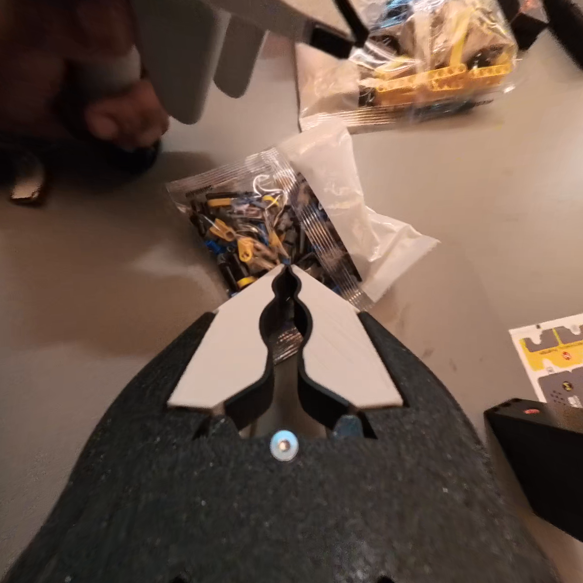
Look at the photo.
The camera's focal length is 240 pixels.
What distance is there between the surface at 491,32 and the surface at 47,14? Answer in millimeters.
roughly 278 millimetres
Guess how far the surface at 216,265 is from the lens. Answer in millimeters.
roughly 163 millimetres
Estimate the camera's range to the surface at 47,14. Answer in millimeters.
roughly 84 millimetres
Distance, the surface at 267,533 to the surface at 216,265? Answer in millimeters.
roughly 143 millimetres
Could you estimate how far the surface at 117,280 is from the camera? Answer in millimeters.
roughly 155 millimetres
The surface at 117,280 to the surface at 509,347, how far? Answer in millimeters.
roughly 259 millimetres
